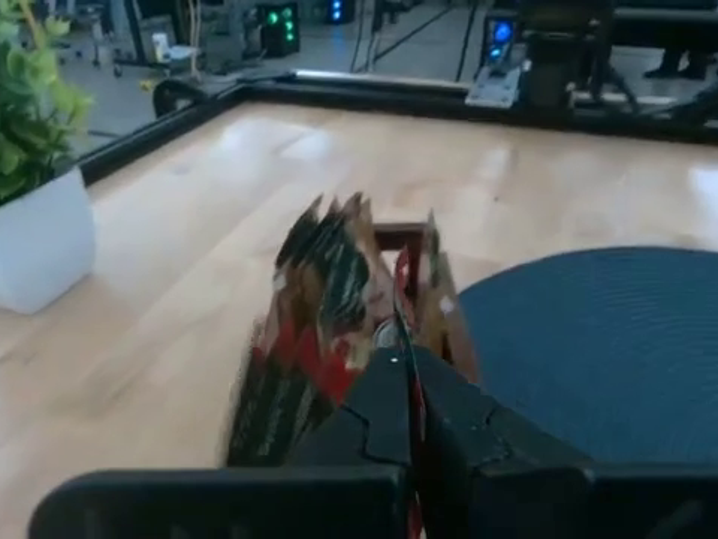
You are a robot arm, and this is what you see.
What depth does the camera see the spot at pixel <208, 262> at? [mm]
About 318 millimeters
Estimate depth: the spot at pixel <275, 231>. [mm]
About 351 millimeters
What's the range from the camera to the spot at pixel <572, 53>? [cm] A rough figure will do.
About 51 centimeters
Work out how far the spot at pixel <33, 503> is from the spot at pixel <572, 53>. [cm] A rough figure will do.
About 58 centimeters
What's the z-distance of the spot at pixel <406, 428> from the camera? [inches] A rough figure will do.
About 3 inches
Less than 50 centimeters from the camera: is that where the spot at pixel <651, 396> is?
Yes
